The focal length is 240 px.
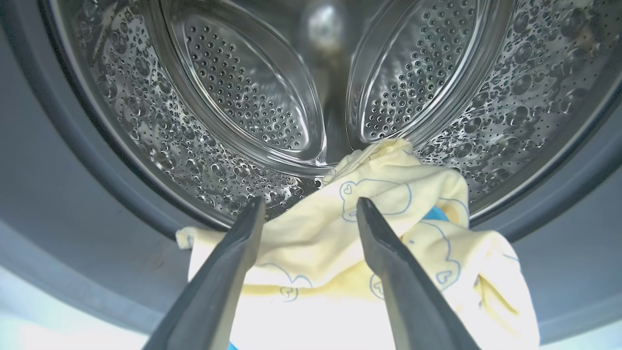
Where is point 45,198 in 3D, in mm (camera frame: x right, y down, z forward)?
(-120, 14, 101)

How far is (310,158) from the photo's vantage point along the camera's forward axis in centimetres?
43.7

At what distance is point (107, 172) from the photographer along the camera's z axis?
14.2 centimetres

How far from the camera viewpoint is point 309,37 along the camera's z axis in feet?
1.051

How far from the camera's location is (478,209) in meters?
0.185

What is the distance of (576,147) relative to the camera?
0.454ft

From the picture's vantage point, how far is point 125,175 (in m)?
0.155

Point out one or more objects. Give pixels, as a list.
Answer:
- clothes (340, 233)
- grey rubber seal (73, 204)
- steel drum (233, 97)

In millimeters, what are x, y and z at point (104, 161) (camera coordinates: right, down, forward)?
(-126, -3, 141)

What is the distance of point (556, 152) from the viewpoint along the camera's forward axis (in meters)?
0.149

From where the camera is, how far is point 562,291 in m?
0.114
